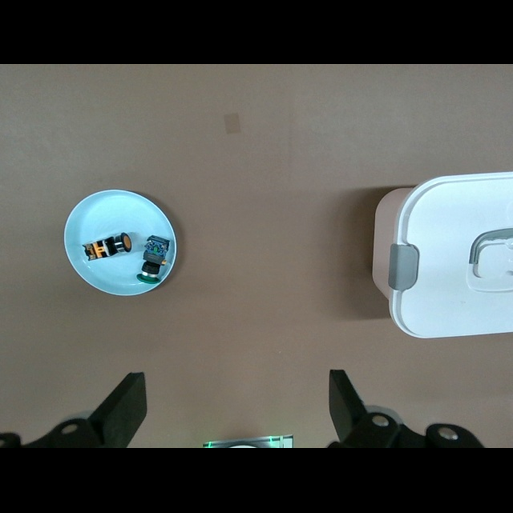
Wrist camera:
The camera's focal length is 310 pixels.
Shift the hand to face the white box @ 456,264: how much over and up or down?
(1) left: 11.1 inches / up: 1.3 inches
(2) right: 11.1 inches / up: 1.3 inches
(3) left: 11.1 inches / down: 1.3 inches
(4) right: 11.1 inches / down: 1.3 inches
(2) right: 11.1 inches / up: 1.3 inches
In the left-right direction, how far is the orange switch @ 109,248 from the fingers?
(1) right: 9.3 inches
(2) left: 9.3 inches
(2) left: 9.3 inches
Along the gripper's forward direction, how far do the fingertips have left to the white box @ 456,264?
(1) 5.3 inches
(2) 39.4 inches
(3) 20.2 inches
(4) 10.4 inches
(4) 10.4 inches
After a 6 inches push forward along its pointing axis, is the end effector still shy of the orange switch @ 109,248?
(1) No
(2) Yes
(2) Yes
